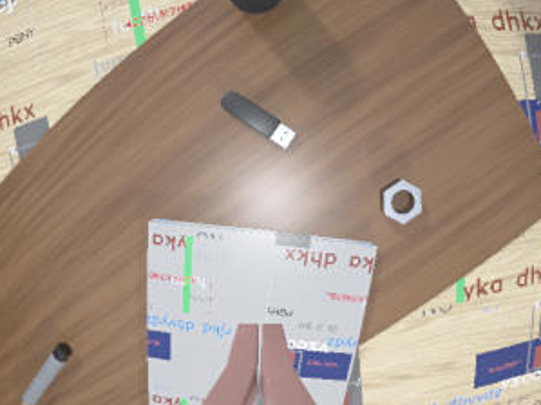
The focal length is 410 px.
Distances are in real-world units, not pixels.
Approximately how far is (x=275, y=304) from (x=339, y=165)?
106 millimetres

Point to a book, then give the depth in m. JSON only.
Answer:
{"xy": [248, 288], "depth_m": 0.278}

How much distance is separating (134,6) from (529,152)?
12.07 inches

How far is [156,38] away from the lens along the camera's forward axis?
0.262 m

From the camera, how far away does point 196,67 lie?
0.868 ft

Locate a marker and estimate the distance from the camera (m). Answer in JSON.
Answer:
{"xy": [46, 375], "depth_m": 0.292}

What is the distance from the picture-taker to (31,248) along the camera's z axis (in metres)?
0.289

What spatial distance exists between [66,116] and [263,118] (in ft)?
0.479

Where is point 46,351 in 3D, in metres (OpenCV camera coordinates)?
(-0.198, 0.128, 0.304)

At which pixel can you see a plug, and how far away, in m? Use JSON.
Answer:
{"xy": [256, 118], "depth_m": 0.261}

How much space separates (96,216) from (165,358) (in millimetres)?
121

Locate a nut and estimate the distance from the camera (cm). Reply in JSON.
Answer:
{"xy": [408, 208], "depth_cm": 27.0}

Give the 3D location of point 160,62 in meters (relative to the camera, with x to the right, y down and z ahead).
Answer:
(-0.075, -0.098, 0.264)

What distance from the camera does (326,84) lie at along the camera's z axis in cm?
26.4

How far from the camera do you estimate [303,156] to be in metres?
0.272

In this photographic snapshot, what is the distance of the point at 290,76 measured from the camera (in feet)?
0.867

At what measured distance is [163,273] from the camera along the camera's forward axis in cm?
27.8

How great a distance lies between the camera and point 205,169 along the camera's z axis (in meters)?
0.276
